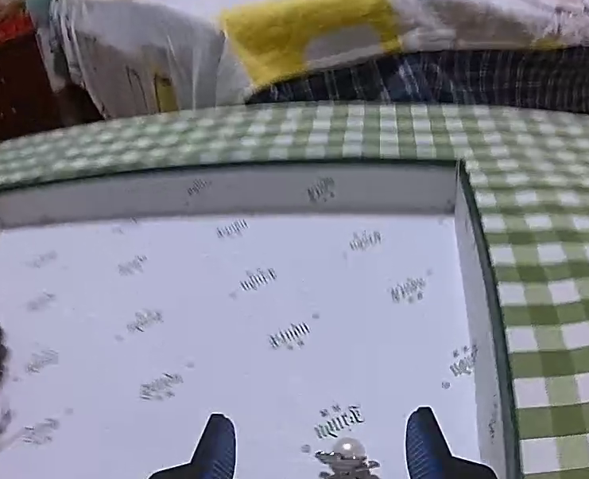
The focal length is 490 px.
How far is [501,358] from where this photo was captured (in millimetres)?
148

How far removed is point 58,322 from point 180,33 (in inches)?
17.32

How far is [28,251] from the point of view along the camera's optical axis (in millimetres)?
297

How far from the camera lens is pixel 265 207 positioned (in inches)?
11.18

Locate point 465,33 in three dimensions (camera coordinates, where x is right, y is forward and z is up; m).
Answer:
(0.230, 0.608, 0.292)

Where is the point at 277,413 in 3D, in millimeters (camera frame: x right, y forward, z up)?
(-7, 178, -66)

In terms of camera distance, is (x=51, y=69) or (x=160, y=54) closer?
(x=160, y=54)

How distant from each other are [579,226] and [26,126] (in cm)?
223.0

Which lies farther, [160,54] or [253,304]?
[160,54]

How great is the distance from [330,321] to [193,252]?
0.093 meters

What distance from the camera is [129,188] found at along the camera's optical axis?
293 mm

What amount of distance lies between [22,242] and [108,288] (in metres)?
0.109

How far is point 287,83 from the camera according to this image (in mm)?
508

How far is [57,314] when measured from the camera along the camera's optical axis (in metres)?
0.240

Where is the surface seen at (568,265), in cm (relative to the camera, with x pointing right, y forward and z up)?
(14.2, 22.5, -1.0)

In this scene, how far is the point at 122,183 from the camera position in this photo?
0.292 m

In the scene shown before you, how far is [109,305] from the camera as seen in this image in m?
0.240

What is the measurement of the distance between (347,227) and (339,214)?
1.4cm

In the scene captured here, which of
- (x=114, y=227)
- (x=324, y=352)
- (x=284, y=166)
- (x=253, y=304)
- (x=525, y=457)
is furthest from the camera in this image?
(x=114, y=227)

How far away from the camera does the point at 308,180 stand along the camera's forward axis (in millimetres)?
272

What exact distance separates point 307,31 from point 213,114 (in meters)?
0.144

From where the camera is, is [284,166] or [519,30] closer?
[284,166]

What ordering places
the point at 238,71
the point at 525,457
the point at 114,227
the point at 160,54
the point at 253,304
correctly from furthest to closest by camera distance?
the point at 160,54
the point at 238,71
the point at 114,227
the point at 253,304
the point at 525,457
